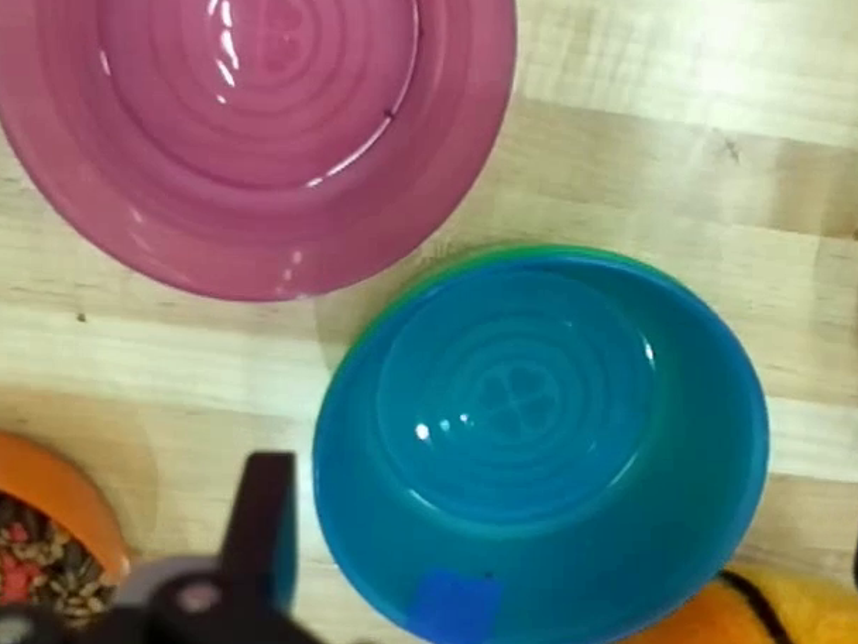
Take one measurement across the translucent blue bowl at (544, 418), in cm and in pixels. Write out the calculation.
True span: about 12.3 cm
Opposite edges: (315, 452), (766, 452)
Span in pixels = 766 - 315 = 451 px
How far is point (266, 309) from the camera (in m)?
0.308
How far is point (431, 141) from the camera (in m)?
0.287
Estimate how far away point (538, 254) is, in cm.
27.0
